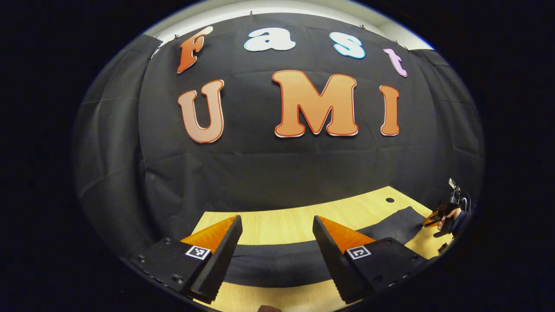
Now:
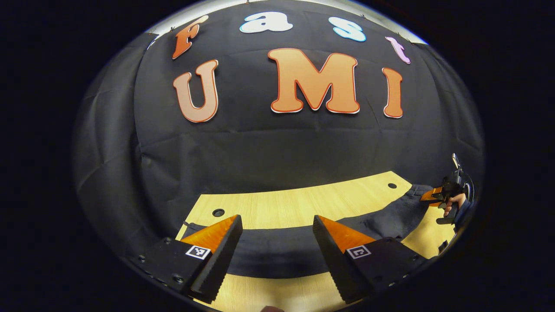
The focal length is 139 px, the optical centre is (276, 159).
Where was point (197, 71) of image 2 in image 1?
[202, 90]
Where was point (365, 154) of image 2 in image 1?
[363, 172]
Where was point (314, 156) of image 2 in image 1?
[315, 176]
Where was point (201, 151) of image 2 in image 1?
[206, 170]
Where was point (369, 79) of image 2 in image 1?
[367, 99]
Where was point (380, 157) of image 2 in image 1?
[377, 174]
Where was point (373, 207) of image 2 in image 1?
[371, 221]
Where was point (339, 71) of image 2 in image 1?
[339, 93]
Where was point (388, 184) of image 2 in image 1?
[386, 199]
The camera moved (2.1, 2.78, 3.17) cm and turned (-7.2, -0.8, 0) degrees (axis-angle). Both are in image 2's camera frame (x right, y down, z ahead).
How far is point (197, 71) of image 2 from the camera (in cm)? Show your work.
In image 1: (202, 90)
Lens distortion: too large to triangulate
Depth by eye ≈ 39.7 cm
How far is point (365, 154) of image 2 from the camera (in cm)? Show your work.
In image 1: (363, 172)
Lens distortion: too large to triangulate
Depth by eye ≈ 60.5 cm
